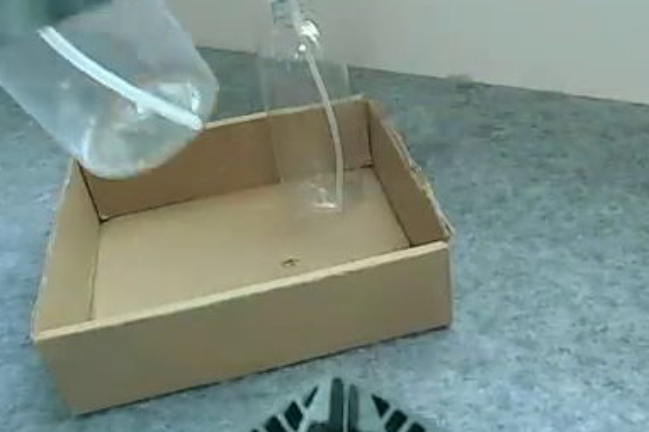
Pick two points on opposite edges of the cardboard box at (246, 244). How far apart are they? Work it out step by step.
True size ≈ 15.6 cm
Opposite edges: (40, 295), (434, 198)
Size in pixels = √((434 − 40)² + (295 − 198)²) = 406 px
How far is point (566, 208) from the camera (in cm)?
37.4
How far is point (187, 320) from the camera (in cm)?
27.2
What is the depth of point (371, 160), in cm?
41.4
